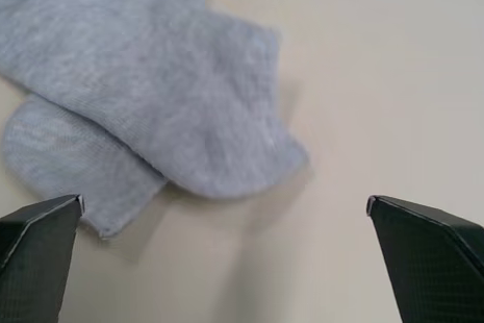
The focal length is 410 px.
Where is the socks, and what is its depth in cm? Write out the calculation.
Location: (132, 94)
Edge pixels: (23, 103), (262, 28)
Span in the image = √((262 - 23)² + (103 - 28)²) = 250 px
Physical span ≈ 11.4 cm
Depth = focal length · physical span / span in the image = 410 · 11.4 / 250 = 18.7 cm
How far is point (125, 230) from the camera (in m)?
0.147
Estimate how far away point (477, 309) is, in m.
0.064
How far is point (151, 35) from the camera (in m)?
0.190
